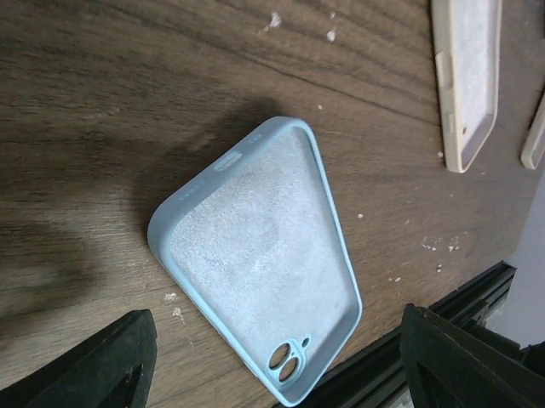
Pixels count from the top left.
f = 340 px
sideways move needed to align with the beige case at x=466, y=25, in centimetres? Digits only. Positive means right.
+12.9
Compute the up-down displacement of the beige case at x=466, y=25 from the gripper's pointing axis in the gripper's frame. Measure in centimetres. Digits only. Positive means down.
-9.0
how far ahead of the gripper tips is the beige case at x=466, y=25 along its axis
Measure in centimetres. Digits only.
18.5
